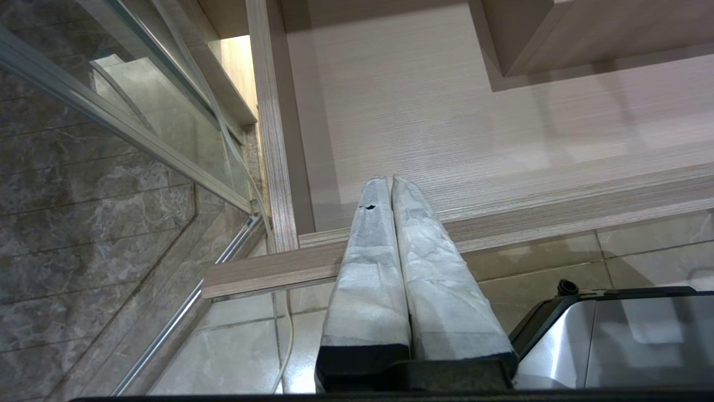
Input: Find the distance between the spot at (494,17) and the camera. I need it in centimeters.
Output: 41.8 cm.
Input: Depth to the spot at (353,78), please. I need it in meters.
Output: 0.433 m.
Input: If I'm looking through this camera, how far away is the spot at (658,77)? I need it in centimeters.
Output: 43.2 cm.
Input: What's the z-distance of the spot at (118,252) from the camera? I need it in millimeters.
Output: 621 mm.
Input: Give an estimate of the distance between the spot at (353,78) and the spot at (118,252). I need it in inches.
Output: 20.0 in.
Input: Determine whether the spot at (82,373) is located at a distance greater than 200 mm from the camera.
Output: Yes.
